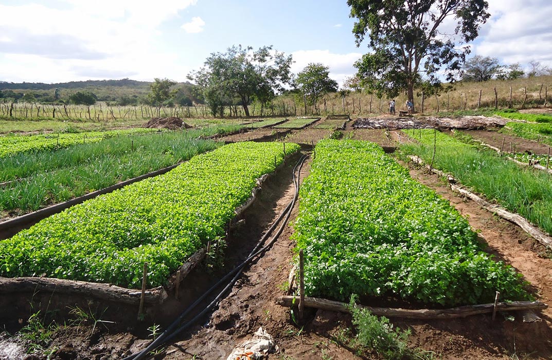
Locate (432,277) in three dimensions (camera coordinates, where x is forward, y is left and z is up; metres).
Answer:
(3.76, -1.79, -1.12)

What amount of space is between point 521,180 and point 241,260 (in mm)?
6056

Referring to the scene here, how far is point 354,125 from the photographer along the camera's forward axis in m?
24.8

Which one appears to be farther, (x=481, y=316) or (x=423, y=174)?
(x=423, y=174)

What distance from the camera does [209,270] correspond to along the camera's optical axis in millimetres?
5379

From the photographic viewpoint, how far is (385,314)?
374cm

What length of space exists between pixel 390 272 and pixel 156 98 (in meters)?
56.7

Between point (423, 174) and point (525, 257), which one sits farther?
point (423, 174)

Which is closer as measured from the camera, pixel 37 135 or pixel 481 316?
pixel 481 316

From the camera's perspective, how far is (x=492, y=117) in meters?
22.5

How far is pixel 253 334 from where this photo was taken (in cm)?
392

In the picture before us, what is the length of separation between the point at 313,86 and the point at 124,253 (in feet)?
133

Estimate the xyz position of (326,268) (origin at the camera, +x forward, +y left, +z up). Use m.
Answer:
(4.00, -0.62, -1.08)

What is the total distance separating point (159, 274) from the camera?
4219 millimetres

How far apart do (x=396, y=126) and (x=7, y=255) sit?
22.8 metres

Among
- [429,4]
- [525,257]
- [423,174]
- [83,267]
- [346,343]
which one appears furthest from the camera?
[429,4]

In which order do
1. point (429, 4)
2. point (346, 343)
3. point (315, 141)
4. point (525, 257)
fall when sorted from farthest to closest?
point (429, 4), point (315, 141), point (525, 257), point (346, 343)

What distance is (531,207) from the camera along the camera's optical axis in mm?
6367

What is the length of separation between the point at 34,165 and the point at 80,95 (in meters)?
58.0

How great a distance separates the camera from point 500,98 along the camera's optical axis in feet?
102

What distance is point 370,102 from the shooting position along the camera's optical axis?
38125mm

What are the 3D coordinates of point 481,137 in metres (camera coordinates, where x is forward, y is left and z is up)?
(17.45, -10.93, 2.25)

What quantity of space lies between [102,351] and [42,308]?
116cm
